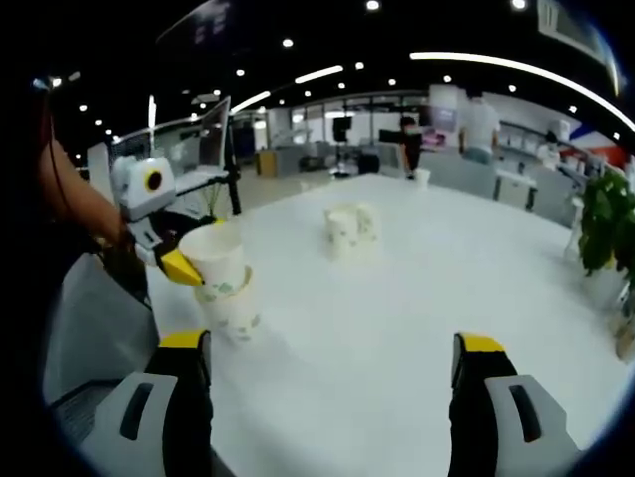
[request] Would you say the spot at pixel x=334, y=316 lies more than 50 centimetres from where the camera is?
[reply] No.
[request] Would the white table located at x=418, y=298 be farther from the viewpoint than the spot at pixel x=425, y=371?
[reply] Yes.
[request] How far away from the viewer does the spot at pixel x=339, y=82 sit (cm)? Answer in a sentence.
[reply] I'd estimate 463.6 centimetres.
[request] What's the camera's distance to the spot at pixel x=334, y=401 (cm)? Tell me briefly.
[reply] 16.7 centimetres.
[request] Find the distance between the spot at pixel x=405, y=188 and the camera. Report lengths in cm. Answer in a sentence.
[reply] Its depth is about 89.1 centimetres.
